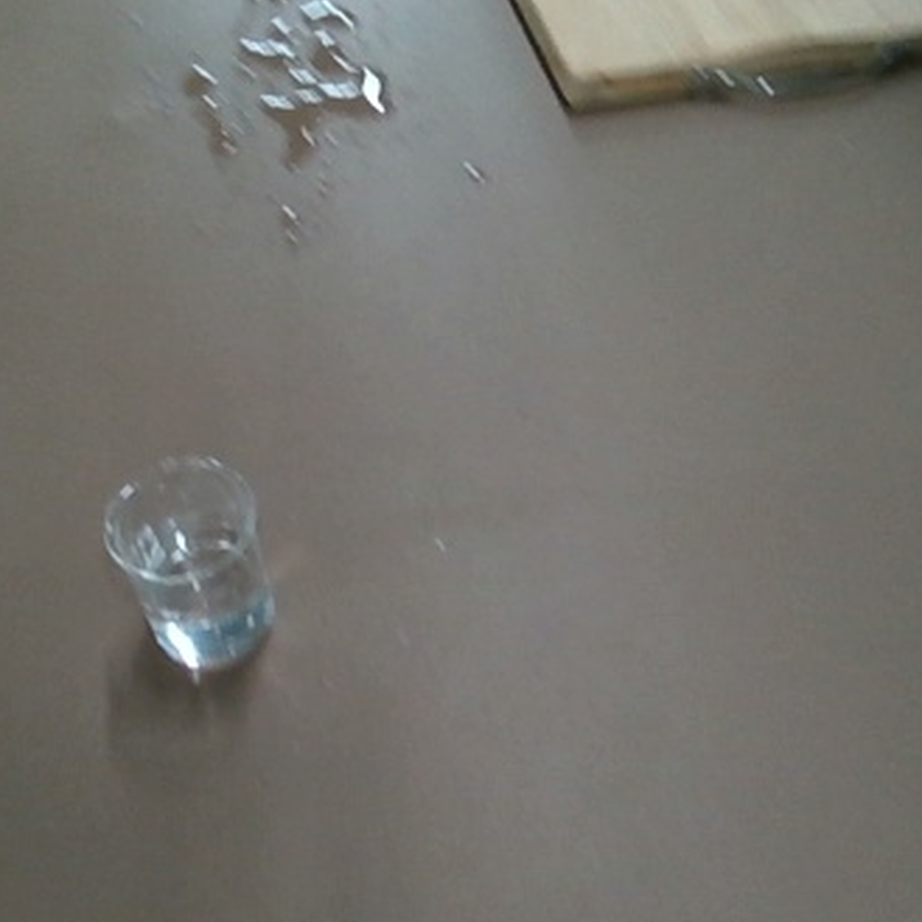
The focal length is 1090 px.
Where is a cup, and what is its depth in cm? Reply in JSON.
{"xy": [183, 545], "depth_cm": 40.7}
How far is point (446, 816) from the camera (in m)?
0.346
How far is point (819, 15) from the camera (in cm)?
55.3
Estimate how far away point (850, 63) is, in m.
0.549
